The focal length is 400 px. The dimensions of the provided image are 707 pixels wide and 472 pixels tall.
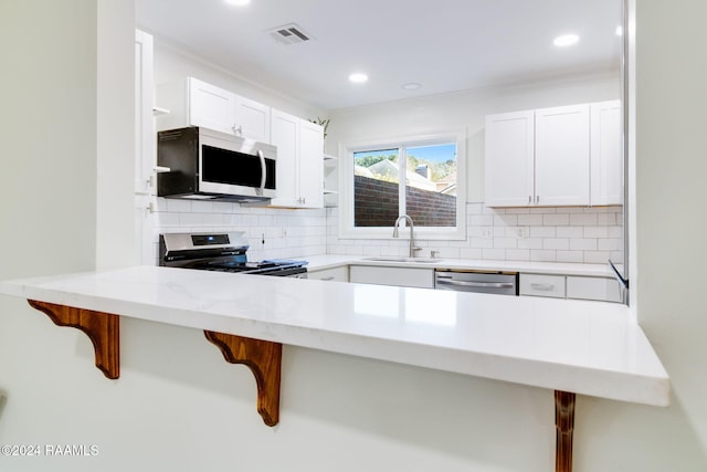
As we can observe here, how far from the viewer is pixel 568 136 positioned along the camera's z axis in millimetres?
3127

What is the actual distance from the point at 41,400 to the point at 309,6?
2305 mm

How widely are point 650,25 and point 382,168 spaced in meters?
3.73

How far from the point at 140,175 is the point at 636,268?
232 cm

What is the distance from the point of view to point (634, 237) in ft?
2.29

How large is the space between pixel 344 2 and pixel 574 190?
2204 millimetres

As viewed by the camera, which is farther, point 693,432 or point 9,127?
point 9,127

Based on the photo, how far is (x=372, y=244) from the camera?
14.1 ft

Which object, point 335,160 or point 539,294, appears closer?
point 539,294

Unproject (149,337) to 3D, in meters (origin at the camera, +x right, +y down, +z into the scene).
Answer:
(-0.58, 0.29, 1.14)

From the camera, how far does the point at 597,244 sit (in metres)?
3.32

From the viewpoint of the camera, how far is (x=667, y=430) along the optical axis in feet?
2.05

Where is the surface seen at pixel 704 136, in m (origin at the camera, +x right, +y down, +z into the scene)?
(0.56, -0.16, 0.63)

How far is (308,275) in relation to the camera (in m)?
3.20

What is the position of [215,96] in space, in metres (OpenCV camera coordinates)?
(-0.96, -0.98, 2.80)

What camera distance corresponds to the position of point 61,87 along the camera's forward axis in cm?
135

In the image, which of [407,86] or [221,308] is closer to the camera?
[221,308]

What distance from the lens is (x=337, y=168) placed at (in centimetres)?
447

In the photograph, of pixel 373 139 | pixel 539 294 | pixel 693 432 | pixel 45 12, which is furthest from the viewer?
pixel 373 139

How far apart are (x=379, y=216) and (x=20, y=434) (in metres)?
3.41

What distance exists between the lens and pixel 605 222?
3301mm

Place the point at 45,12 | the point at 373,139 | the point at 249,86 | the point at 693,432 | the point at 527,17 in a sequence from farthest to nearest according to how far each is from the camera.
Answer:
the point at 373,139, the point at 249,86, the point at 527,17, the point at 45,12, the point at 693,432

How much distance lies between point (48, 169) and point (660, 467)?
71.2 inches
